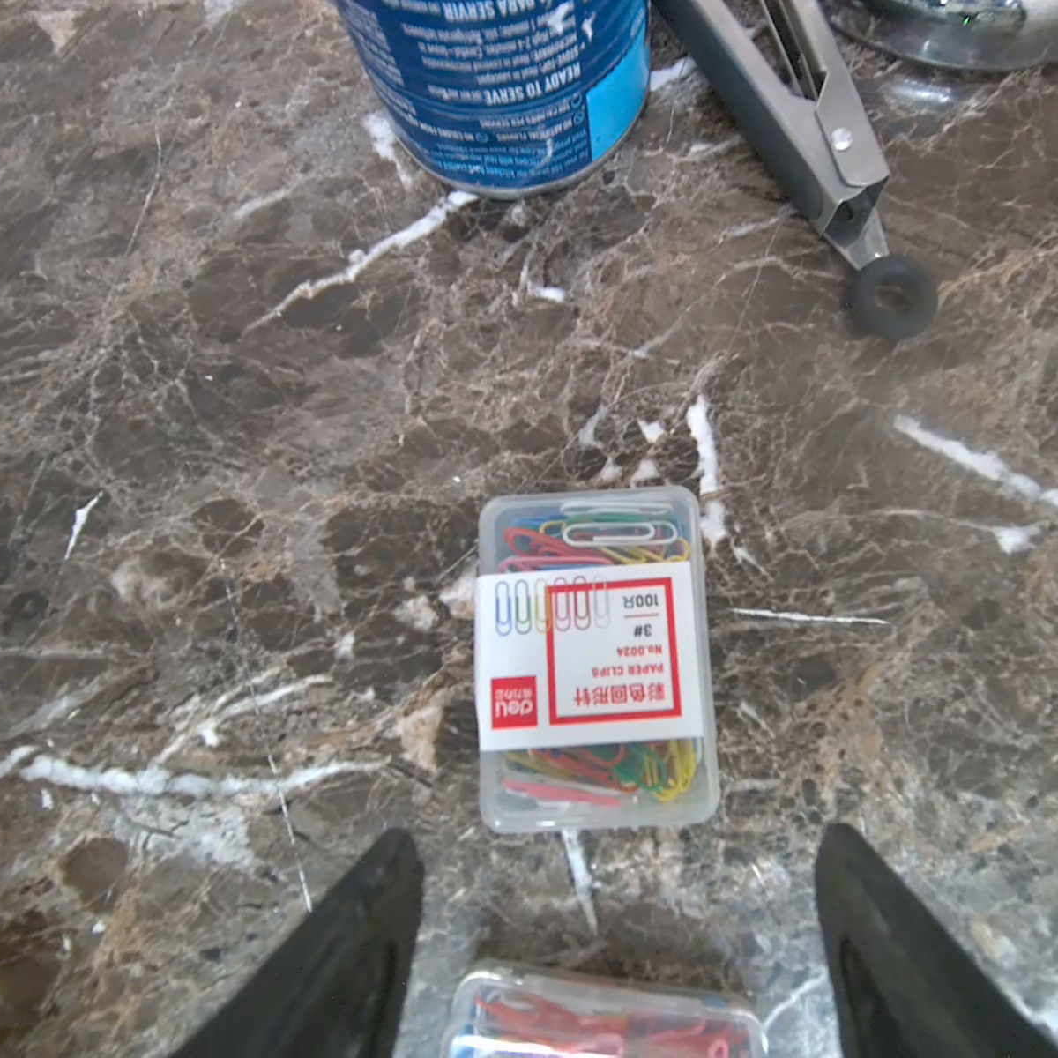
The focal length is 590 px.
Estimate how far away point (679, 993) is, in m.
0.136
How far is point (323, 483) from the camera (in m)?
0.164
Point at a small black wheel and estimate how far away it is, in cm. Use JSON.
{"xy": [894, 292], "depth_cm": 16.5}
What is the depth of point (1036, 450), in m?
0.161
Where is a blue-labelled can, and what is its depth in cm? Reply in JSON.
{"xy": [511, 85], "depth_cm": 14.4}
